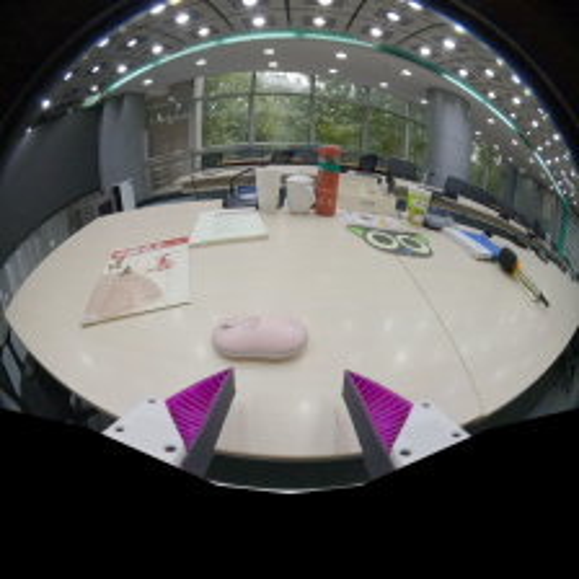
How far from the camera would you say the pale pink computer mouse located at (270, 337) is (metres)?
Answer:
Roughly 0.230 metres.
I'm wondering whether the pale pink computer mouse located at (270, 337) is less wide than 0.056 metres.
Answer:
Yes.
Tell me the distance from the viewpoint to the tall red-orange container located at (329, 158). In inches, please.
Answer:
Roughly 22.3 inches.
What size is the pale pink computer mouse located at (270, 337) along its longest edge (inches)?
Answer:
Roughly 4.0 inches.
